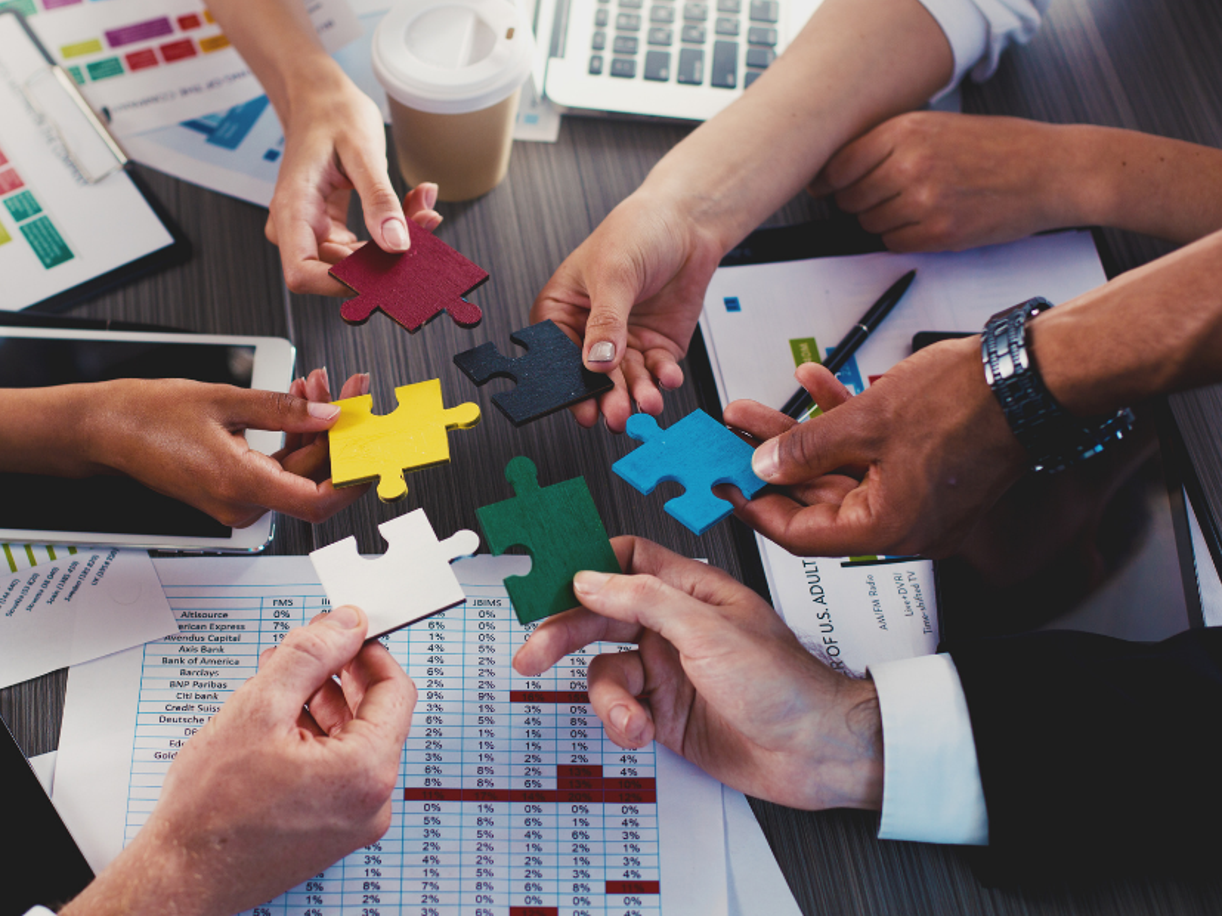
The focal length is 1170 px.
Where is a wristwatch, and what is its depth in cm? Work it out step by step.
Pixel: (1036, 401)
Opposite edges: (989, 322), (1083, 461)
Apparent size = sqrt((1083 - 989)^2 + (461 - 322)^2) = 168 px
Actual size ≈ 7.0 cm
Depth = focal length * actual size / apparent size = 1170 * 7.0 / 168 = 48.8 cm
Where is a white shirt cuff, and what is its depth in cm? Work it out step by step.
Pixel: (928, 755)
Opposite edges: (912, 659), (944, 844)
Apparent size = sqrt((944 - 912)^2 + (844 - 659)^2) = 188 px
Actual size ≈ 7.8 cm
Depth = focal length * actual size / apparent size = 1170 * 7.8 / 188 = 48.5 cm
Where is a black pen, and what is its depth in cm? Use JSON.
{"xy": [49, 321], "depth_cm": 61.8}
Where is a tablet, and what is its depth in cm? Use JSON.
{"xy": [93, 494], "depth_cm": 58.0}
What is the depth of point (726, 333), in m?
0.615
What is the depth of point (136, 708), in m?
0.530
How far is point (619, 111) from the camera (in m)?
0.677
